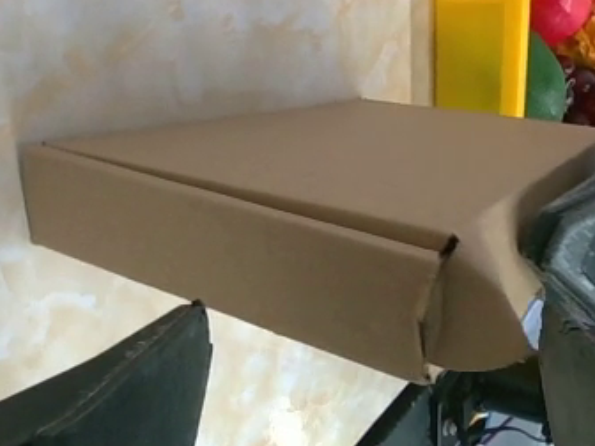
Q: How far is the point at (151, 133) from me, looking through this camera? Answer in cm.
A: ~23.7 centimetres
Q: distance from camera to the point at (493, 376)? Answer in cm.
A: ~57.9 centimetres
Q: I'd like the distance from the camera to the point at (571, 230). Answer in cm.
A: ~16.7 centimetres
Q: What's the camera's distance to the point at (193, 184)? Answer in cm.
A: ~18.0 centimetres
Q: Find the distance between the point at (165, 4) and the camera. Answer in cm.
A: ~24.4 centimetres
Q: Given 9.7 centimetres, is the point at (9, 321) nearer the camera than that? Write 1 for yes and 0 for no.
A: 0
